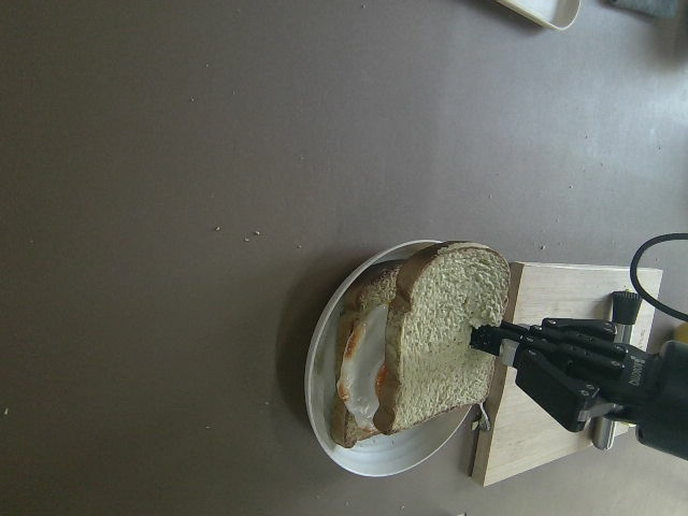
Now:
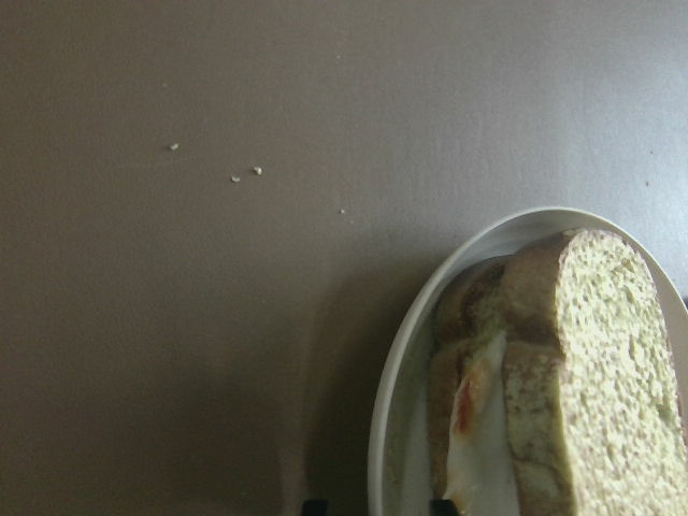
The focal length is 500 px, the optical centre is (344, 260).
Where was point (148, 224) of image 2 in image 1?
[207, 268]
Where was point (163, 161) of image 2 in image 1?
[213, 236]
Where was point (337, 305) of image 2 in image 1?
[294, 294]
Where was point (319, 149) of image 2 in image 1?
[289, 215]
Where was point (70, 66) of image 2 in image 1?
[169, 195]
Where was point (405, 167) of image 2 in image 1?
[336, 215]
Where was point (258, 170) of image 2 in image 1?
[258, 233]
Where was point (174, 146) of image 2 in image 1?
[217, 228]
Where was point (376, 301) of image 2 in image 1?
[314, 290]
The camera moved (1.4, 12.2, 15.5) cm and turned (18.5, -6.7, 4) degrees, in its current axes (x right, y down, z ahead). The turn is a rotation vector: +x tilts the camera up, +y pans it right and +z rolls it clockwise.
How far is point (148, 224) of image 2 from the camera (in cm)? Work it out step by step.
Same point in image 1: (207, 268)
Lens distortion: small
With the camera's turn undone = (207, 268) rotated by (-18.5, 6.7, -4) degrees = (269, 442)
Parallax in y = 442 - 224 = 218 px
Pixels from centre = 442 - 260 = 182 px
Depth = (focal length · move down - pixels from centre · move ahead) / parallax = (500 · 12.2 - 182 · 15.5) / 218 = (6100 - 2821) / 218 = 3279 / 218 = 15.0 cm
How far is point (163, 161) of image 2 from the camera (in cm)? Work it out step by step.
Same point in image 1: (213, 236)
Lens distortion: small
With the camera's turn undone = (213, 236) rotated by (-18.5, 6.7, -4) degrees = (275, 407)
Parallax in y = 407 - 161 = 246 px
Pixels from centre = 407 - 260 = 147 px
Depth = (focal length · move down - pixels from centre · move ahead) / parallax = (500 · 12.2 - 147 · 15.5) / 246 = (6100 - 2278.5) / 246 = 3821.5 / 246 = 15.5 cm
